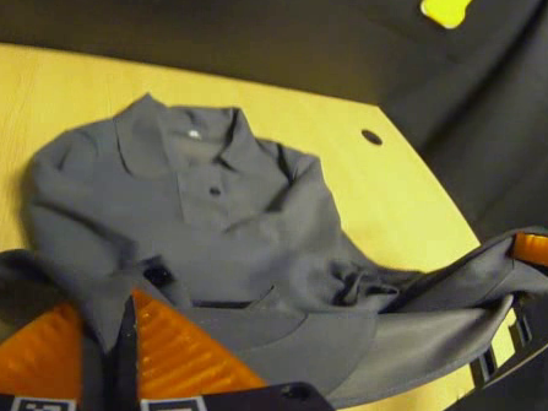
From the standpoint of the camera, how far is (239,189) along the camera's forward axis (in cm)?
49.3

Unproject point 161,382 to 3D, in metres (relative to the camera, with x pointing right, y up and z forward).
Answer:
(-0.024, -0.054, 0.093)

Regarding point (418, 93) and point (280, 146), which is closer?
point (280, 146)

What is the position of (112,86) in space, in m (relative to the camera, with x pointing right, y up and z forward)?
(-0.241, 0.205, 0.531)

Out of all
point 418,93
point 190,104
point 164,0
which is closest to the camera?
point 164,0

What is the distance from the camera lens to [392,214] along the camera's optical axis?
0.679 meters

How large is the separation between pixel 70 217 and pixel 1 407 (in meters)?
0.304

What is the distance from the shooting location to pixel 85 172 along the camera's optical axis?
0.385 metres

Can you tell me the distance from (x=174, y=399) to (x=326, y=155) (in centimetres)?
63.4

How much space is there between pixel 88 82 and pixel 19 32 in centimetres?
14.5

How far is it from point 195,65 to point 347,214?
1.235ft

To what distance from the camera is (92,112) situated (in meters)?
0.478

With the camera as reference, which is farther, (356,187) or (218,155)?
(356,187)

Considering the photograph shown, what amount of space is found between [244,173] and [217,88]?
9.27 inches

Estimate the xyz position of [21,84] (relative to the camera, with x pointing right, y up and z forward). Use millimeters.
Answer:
(-350, 190, 442)

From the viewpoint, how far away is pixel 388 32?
2.254 feet

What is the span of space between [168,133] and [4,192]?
0.234 metres

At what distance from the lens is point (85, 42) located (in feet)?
1.637

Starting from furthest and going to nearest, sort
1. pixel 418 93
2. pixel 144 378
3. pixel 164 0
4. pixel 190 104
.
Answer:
pixel 418 93 → pixel 190 104 → pixel 164 0 → pixel 144 378

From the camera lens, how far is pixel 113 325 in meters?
0.117

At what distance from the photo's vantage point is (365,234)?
59.9 cm

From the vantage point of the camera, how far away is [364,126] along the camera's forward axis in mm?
847

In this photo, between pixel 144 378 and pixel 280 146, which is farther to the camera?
pixel 280 146
